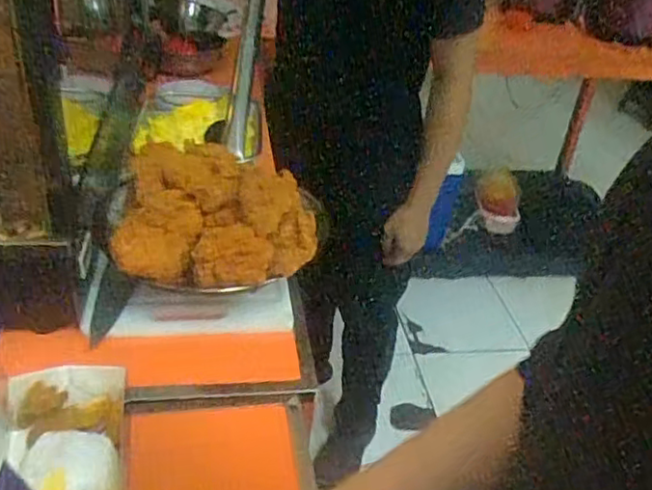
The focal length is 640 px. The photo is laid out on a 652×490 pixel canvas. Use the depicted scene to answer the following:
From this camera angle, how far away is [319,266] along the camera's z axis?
0.72m

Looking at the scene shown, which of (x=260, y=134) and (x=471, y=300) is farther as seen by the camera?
(x=260, y=134)

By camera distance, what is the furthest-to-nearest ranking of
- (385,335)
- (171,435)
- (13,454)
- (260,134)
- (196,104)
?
1. (196,104)
2. (260,134)
3. (385,335)
4. (171,435)
5. (13,454)

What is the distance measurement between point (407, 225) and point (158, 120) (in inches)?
25.99

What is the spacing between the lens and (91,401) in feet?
2.10

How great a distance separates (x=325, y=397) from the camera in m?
0.71

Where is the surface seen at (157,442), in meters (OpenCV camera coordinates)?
(-0.177, 0.207, 0.669)

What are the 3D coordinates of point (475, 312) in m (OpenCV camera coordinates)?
(0.183, 0.082, 0.779)

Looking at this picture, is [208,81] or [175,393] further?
[208,81]

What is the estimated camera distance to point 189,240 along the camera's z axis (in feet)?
2.29

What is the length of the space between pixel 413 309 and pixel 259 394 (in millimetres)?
207

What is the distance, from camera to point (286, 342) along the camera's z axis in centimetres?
81.5

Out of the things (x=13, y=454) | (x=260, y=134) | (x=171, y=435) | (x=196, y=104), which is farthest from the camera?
(x=196, y=104)

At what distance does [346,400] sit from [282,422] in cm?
7.7

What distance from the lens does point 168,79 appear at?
1.11 m

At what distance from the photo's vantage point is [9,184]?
68.9 centimetres

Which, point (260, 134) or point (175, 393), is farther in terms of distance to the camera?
point (260, 134)

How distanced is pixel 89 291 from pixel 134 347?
8.6 centimetres

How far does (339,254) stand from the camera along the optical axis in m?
0.73

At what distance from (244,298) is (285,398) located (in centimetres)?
14.7

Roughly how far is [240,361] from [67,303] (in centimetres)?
22.1

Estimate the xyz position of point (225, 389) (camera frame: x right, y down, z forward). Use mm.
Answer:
(-110, 158, 699)

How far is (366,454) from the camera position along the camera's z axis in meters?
0.71
